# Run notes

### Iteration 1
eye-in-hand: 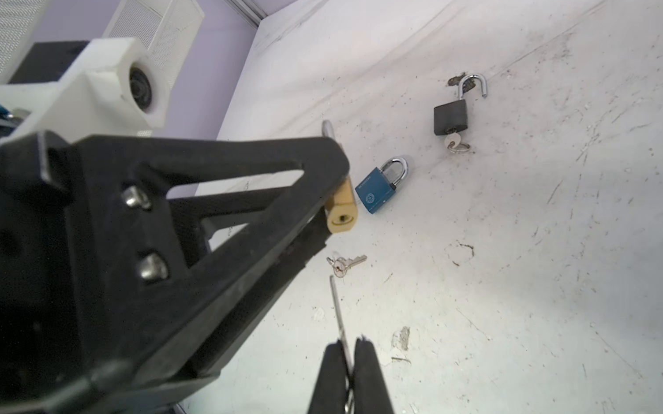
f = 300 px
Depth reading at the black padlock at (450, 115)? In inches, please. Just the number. 11.3

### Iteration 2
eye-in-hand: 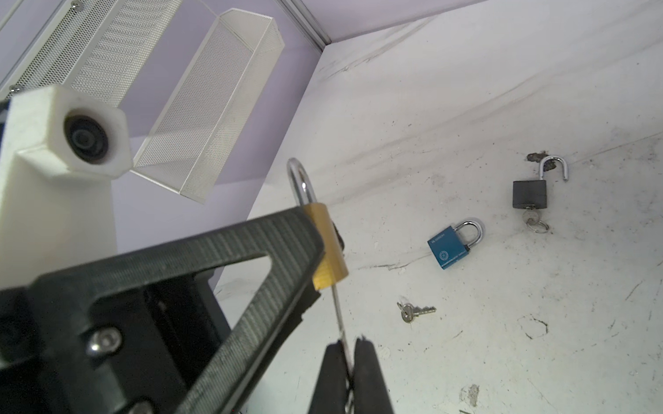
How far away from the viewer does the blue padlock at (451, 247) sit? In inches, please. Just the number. 13.5
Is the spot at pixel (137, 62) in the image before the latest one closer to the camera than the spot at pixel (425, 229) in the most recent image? Yep.
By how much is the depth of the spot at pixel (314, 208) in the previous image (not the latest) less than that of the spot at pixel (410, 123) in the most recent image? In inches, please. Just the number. 14.7
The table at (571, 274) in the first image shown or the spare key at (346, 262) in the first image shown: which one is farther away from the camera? spare key
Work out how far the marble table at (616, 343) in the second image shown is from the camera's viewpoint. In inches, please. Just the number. 9.5
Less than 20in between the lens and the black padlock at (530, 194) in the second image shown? Yep.
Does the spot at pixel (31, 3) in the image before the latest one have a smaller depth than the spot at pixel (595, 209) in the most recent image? Nope.
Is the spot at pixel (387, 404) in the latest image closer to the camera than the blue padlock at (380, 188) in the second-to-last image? Yep.
